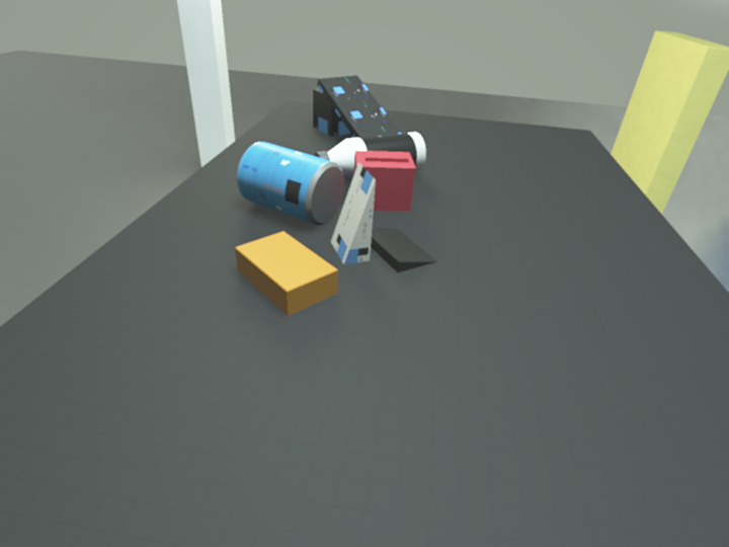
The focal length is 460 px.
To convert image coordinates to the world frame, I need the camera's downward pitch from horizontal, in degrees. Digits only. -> 34
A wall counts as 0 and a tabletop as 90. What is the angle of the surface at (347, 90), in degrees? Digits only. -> 63
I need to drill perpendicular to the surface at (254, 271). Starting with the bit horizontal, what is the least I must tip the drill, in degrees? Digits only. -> 1
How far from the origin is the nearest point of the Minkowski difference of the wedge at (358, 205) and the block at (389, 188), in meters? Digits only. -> 0.07
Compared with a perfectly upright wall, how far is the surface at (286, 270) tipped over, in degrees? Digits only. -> 90
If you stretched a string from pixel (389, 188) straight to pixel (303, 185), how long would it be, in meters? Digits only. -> 0.12
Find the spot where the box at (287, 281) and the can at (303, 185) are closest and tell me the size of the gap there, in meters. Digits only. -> 0.05
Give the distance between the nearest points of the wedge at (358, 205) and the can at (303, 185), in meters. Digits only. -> 0.03
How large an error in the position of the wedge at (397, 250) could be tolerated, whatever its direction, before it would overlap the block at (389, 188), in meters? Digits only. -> 0.05
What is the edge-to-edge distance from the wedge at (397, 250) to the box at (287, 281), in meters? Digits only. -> 0.07
